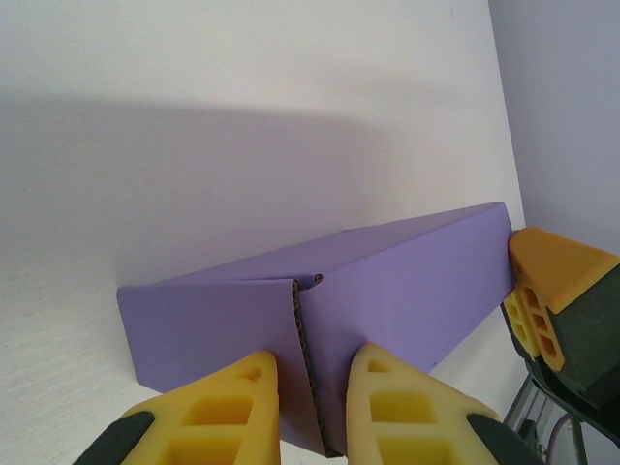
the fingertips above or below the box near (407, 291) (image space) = below
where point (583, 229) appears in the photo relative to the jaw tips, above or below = above
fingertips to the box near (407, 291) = 3.7 cm
